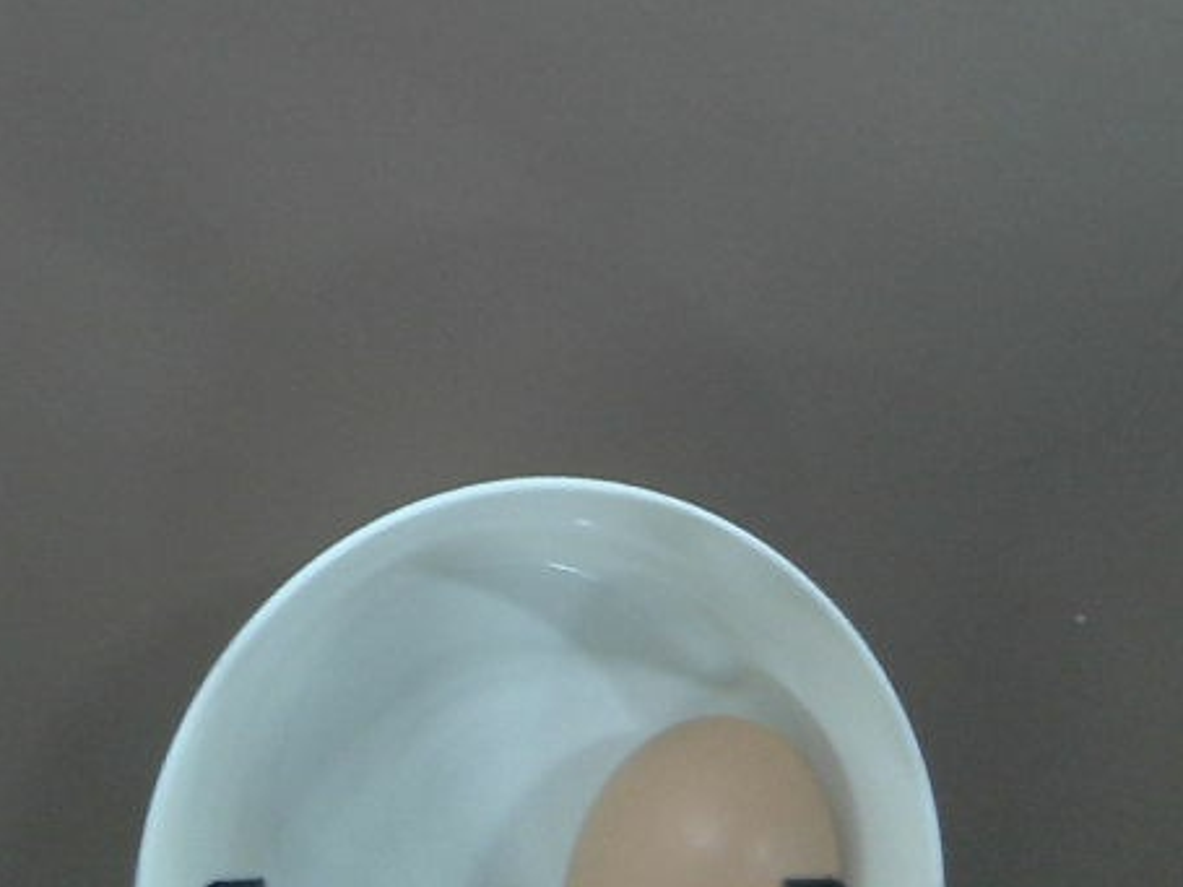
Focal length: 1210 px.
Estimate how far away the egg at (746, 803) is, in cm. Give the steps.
Real size: about 3.9 cm
Edge pixels: (596, 803), (830, 803)
Size in pixels = 830 - 596 = 234 px
Distance = focal length * real size / size in pixels = 1210 * 3.9 / 234 = 20.2 cm
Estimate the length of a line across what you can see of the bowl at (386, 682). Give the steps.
Real size: about 10.2 cm
Edge pixels: (206, 684), (887, 684)
Size in pixels = 887 - 206 = 681 px
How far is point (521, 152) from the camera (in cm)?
24.0
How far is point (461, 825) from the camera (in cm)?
21.2
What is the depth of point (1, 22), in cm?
23.4
